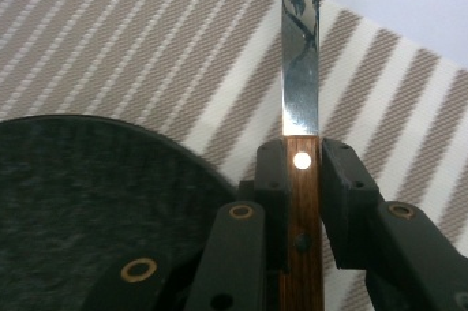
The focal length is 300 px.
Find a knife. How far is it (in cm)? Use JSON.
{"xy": [300, 280], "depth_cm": 8.6}
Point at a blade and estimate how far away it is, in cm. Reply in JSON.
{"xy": [298, 90], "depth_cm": 9.5}
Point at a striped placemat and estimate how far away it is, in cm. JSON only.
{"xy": [153, 55], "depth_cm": 15.4}
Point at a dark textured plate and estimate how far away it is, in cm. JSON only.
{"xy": [101, 193], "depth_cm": 12.5}
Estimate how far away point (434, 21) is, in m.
0.154
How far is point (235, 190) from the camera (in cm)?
11.8
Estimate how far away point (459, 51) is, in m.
0.151
